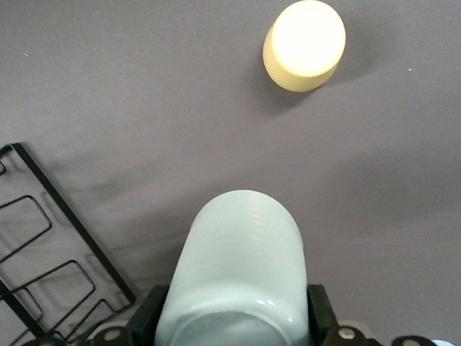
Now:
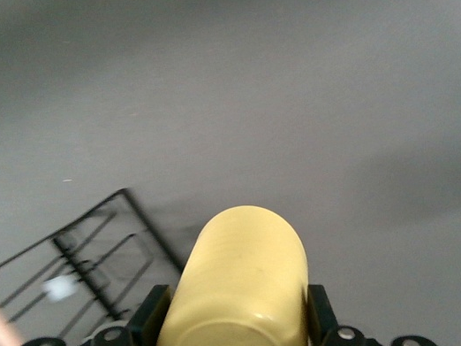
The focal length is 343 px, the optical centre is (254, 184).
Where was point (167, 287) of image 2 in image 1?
on the gripper
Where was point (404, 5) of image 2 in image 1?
out of view
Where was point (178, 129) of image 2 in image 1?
[80, 72]
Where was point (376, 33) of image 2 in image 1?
out of view
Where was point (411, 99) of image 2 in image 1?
hidden
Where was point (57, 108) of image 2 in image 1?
out of view
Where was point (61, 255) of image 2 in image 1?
out of view
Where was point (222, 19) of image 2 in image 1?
out of view
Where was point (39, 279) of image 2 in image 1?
out of view
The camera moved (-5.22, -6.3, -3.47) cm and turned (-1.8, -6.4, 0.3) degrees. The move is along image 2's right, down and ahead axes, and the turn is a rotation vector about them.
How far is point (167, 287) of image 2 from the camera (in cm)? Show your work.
Same point in image 1: it moves with the camera, so can't triangulate
Depth ≈ 15.9 cm
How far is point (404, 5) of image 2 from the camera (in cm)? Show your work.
Same point in image 1: out of view, so can't triangulate
Depth ≈ 33.8 cm
